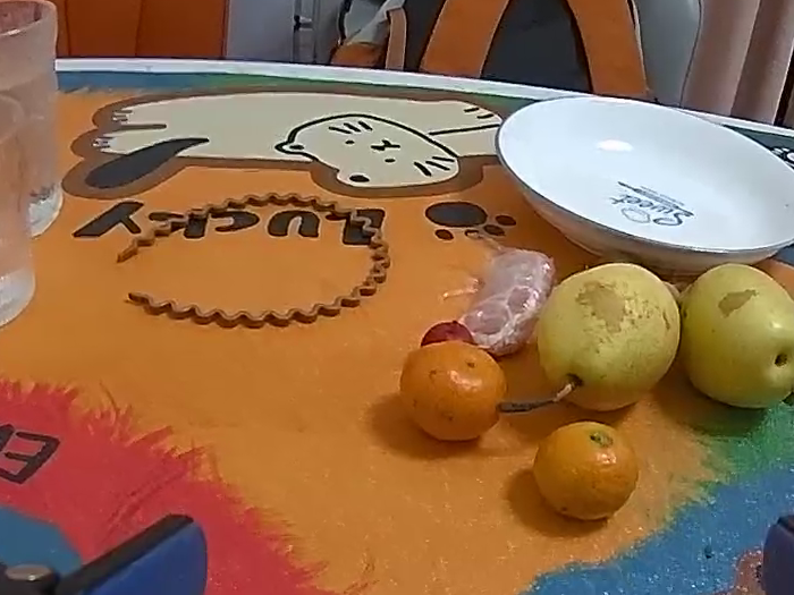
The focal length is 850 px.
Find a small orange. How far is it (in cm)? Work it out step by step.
Pixel: (583, 468)
Opposite edges: (555, 431), (616, 508)
Apparent span = √((616 − 555)² + (508 − 431)²) = 98 px
Actual span ≈ 3.9 cm
Distance = focal length × actual span ÷ apparent span = 850 × 3.9 ÷ 98 = 33.8 cm
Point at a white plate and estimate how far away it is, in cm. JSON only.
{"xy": [658, 187], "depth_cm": 56.4}
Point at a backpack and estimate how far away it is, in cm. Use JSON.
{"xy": [500, 13], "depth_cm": 91.4}
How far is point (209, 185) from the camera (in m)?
0.51
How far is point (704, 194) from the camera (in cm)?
56.2
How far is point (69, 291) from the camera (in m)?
0.40
